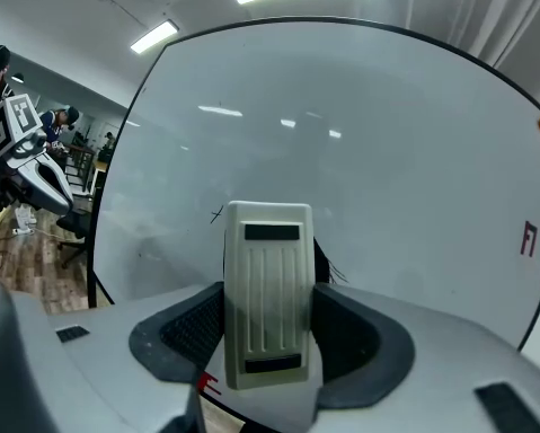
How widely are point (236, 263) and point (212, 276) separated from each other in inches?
8.88

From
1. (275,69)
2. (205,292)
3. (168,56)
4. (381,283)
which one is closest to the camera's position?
(205,292)

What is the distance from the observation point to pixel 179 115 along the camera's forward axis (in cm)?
32.6

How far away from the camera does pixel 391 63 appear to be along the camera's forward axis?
19.2cm

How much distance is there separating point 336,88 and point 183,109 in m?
0.330

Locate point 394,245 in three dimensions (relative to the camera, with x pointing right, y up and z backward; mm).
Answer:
(166, -41, -201)

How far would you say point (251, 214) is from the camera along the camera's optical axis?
9.6 cm

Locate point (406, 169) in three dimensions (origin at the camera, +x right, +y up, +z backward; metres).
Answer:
(0.191, 0.062, -0.196)

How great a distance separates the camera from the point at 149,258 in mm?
338

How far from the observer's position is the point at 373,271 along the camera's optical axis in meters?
0.209

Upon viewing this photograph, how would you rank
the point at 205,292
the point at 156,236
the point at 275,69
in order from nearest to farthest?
the point at 205,292 < the point at 275,69 < the point at 156,236

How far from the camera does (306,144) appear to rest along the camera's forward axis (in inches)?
9.43

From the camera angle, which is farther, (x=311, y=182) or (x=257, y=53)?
(x=257, y=53)

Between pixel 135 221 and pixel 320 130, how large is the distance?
0.456m

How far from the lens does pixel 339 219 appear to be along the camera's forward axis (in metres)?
0.224

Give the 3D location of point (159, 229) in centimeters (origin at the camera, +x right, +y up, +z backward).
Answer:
(-23.7, -3.1, -32.8)

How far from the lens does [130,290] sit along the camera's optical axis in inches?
14.46

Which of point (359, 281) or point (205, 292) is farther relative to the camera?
point (359, 281)

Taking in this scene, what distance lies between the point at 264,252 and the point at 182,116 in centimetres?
38.9

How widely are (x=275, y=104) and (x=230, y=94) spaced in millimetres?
106

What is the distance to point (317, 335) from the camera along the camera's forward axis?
0.085 m

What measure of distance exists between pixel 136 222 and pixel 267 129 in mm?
377

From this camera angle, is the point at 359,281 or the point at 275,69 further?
the point at 275,69
